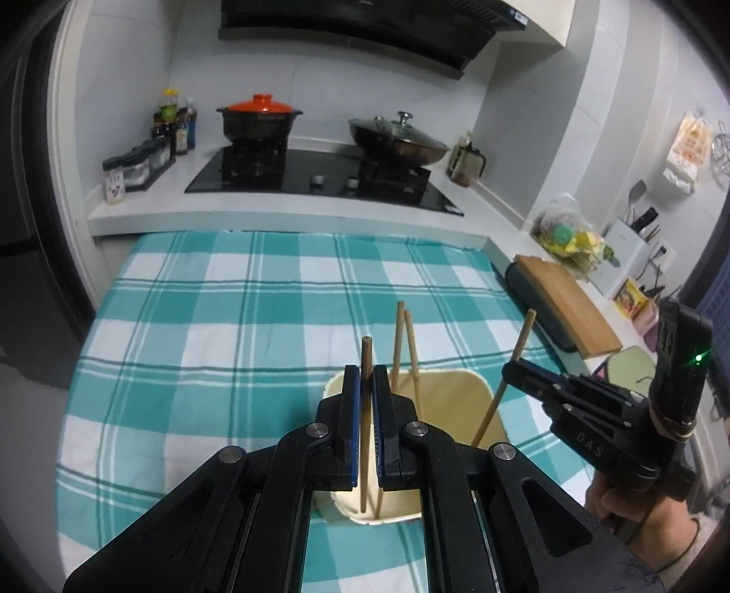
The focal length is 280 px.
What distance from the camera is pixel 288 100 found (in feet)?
2.660

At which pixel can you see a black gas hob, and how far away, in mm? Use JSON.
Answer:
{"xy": [319, 178], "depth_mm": 647}

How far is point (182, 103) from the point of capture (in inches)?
25.85

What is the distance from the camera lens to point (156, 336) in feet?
1.083

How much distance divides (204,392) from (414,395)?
25.1cm

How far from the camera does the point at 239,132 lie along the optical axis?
0.602 metres

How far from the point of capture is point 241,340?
36.9 cm

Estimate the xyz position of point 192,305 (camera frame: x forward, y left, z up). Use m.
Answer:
(0.387, 0.269, -0.005)

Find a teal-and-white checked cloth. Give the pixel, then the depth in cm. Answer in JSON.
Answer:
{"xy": [256, 310], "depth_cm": 41.4}

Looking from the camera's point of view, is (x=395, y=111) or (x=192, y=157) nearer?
(x=192, y=157)

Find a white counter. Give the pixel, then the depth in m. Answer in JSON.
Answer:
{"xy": [273, 214], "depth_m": 0.542}

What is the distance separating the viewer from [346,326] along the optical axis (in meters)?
0.436

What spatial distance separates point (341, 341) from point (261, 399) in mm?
146

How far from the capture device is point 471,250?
725mm

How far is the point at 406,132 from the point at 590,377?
30.11 inches

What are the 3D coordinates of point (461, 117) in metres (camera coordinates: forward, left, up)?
(0.968, -0.425, 0.791)

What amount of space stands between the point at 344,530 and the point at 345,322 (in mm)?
302

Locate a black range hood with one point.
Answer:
[356,27]

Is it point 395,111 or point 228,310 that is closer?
point 228,310

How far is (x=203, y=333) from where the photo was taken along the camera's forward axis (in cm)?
35.9

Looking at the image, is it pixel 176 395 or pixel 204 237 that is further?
pixel 204 237
